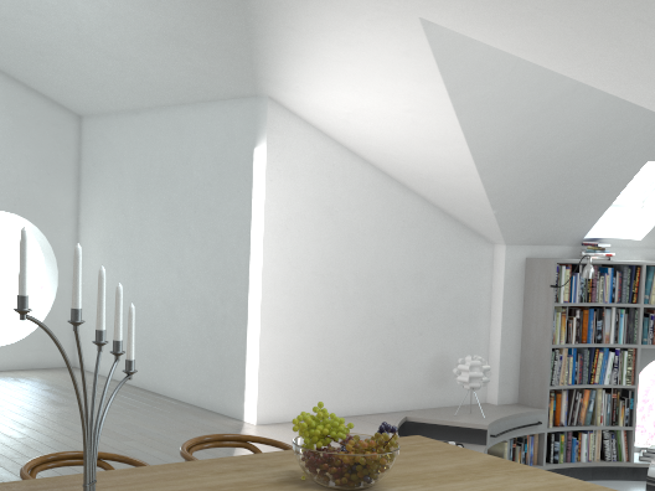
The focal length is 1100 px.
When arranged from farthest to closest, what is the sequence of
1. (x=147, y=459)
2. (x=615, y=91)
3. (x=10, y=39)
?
(x=10, y=39)
(x=147, y=459)
(x=615, y=91)

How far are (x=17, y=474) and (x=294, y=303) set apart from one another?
2.92 metres

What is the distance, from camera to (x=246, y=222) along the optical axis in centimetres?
887

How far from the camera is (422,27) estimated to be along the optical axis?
6.61 meters

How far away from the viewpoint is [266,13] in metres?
7.18

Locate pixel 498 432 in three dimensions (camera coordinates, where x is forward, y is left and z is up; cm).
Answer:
(957, -146, -161)

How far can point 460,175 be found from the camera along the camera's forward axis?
884cm

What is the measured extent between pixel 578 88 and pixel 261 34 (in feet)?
7.40

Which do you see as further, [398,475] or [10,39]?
[10,39]

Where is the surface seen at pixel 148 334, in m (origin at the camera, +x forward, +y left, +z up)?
(10.13, 1.67, -0.83)

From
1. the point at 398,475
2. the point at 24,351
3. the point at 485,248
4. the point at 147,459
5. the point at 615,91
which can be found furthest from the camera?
the point at 24,351

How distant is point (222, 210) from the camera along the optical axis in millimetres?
9149

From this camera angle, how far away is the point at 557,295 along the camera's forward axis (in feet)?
33.5

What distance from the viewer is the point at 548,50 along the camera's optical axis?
249 inches

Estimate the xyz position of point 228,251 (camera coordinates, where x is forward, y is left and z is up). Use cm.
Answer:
(907, 82, -5)

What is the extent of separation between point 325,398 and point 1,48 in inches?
172

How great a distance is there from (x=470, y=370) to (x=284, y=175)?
93.3 inches

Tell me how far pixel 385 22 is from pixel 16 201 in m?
5.48

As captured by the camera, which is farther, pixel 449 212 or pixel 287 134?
pixel 449 212

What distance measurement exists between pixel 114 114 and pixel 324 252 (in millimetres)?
2927

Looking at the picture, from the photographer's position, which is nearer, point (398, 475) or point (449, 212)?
point (398, 475)

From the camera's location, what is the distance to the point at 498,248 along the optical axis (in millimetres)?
10282

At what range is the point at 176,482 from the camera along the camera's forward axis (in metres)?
3.64
